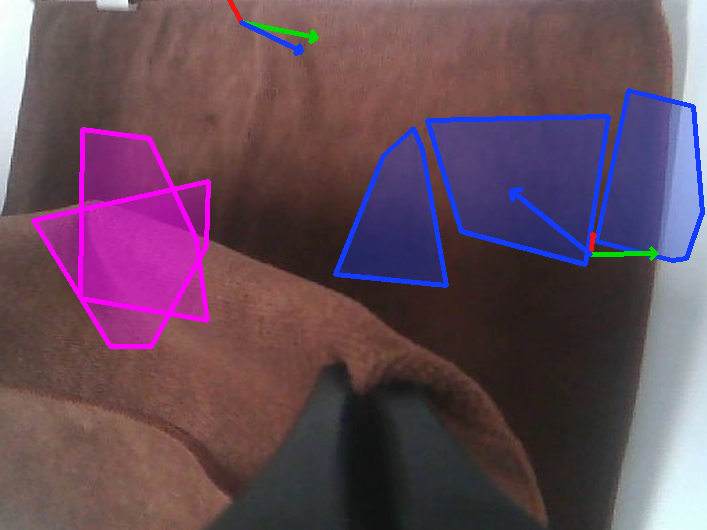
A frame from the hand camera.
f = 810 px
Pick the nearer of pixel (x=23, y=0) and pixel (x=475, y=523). pixel (x=475, y=523)
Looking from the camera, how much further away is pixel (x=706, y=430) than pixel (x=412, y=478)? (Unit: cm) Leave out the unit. 11.6
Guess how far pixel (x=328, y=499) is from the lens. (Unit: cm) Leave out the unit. 7.9
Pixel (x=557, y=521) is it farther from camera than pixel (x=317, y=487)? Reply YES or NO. YES
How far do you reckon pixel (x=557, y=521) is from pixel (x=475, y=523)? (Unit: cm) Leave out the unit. 15.4
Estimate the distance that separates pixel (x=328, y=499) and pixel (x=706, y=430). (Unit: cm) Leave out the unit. 15.0
